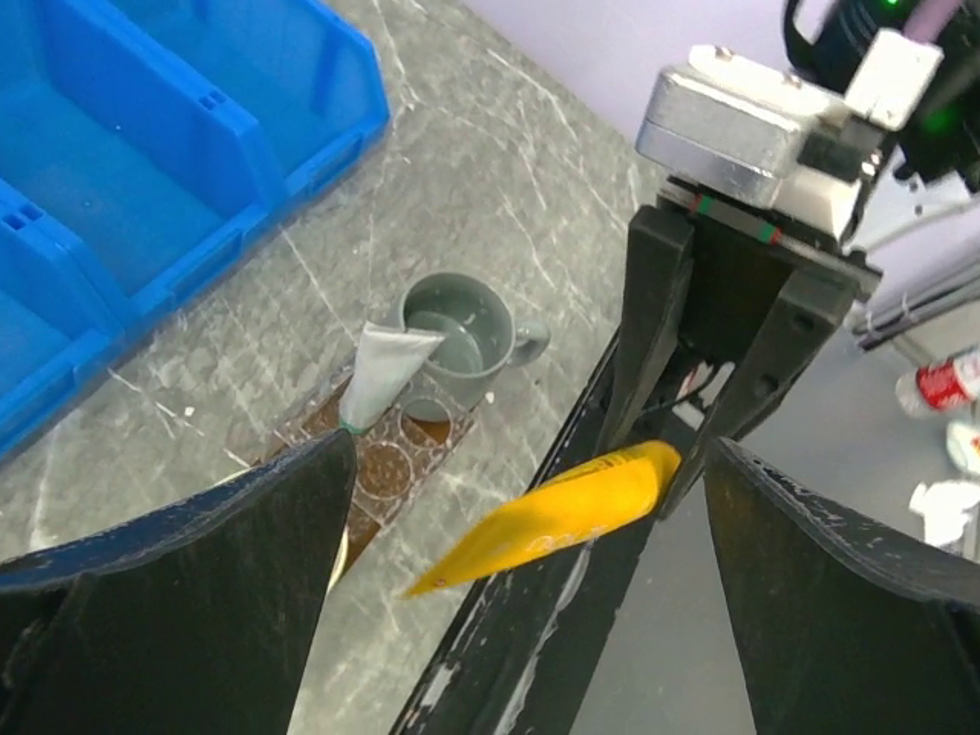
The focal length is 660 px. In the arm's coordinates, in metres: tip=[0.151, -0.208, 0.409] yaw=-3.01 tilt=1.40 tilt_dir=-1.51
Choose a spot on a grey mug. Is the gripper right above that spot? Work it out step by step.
Grey mug: at (449, 305)
Going straight down, the gripper lands at: (310, 637)
Error right in the image ≈ 0.056 m
Error up in the image ≈ 0.252 m
Image right, in the arm's axes = (cos(yaw), sin(yaw)) = (cos(-3.01), sin(-3.01)) = (-0.991, -0.131)
Image up, in the arm's axes = (-sin(yaw), cos(yaw)) = (0.131, -0.991)
Move = error right × image right + error up × image up = 0.056 × (-0.991, -0.131) + 0.252 × (0.131, -0.991) = (-0.022, -0.257) m
Target = tip + move = (0.151, -0.208) + (-0.022, -0.257) = (0.129, -0.465) m
Distance to move = √((-0.022)² + (-0.257)²) = 0.258 m
Lined up (within 0.02 m)? 0.258 ≥ 0.02, so no
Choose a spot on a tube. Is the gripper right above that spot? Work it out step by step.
Tube: at (395, 351)
Going straight down, the gripper lands at: (310, 637)
Error right in the image ≈ 0.003 m
Error up in the image ≈ 0.145 m
Image right, in the arm's axes = (cos(yaw), sin(yaw)) = (cos(-3.01), sin(-3.01)) = (-0.991, -0.131)
Image up, in the arm's axes = (-sin(yaw), cos(yaw)) = (0.131, -0.991)
Move = error right × image right + error up × image up = 0.003 × (-0.991, -0.131) + 0.145 × (0.131, -0.991) = (0.016, -0.144) m
Target = tip + move = (0.151, -0.208) + (0.016, -0.144) = (0.167, -0.352) m
Distance to move = √(0.016² + (-0.144)²) = 0.145 m
Lined up (within 0.02 m)? 0.145 ≥ 0.02, so no
